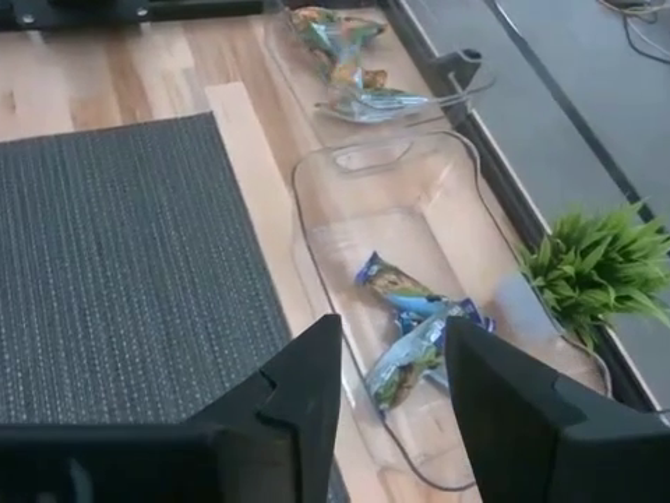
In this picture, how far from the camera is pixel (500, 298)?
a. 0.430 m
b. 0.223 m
a
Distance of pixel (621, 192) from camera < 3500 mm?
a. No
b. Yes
b
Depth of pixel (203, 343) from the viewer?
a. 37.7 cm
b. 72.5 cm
a
